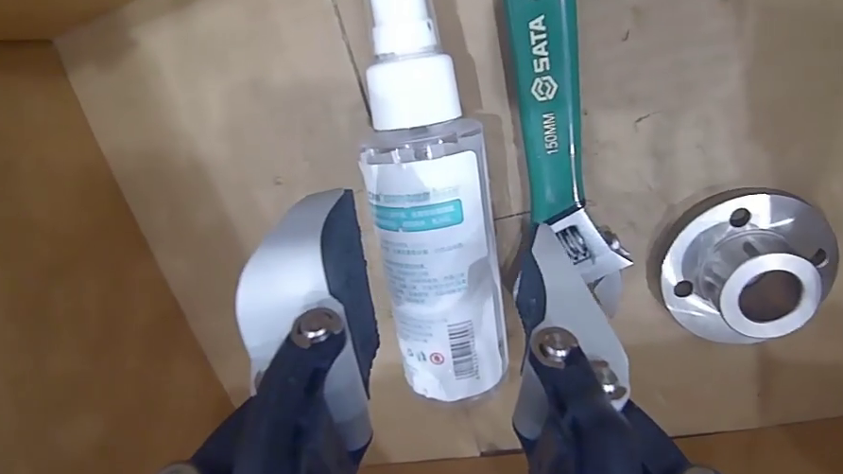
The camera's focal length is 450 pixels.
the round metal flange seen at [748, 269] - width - 5.6 centimeters.
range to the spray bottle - 12.2 centimeters.
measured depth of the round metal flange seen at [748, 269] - 13.2 centimeters.
